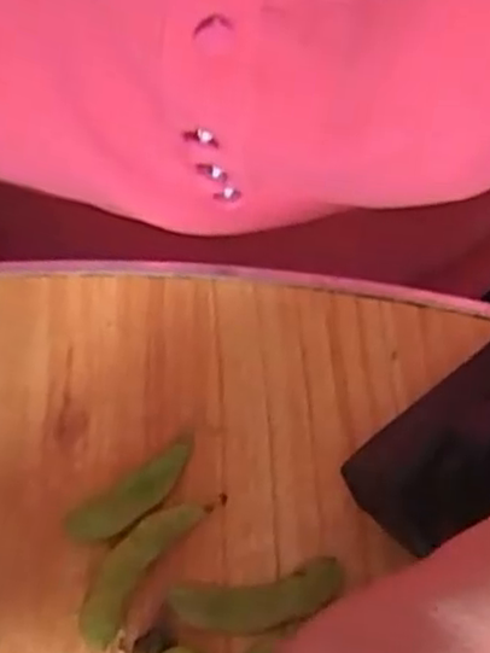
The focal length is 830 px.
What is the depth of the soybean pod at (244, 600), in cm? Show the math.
Endpoints: (173, 614), (344, 580)
Actual size ≈ 5.0 cm
Apparent size = sqrt((344 - 173)^2 + (614 - 580)^2) = 174 px
Distance = focal length * actual size / apparent size = 830 * 5.0 / 174 = 23.9 cm
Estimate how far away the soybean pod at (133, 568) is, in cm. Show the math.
Endpoints: (194, 504), (89, 645)
Actual size ≈ 5.2 cm
Apparent size = sqrt((194 - 89)^2 + (645 - 504)^2) = 176 px
Distance = focal length * actual size / apparent size = 830 * 5.2 / 176 = 24.5 cm
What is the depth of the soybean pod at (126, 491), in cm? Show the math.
Endpoints: (66, 531), (192, 446)
Actual size ≈ 4.7 cm
Apparent size = sqrt((192 - 66)^2 + (531 - 446)^2) = 152 px
Distance = focal length * actual size / apparent size = 830 * 4.7 / 152 = 25.7 cm
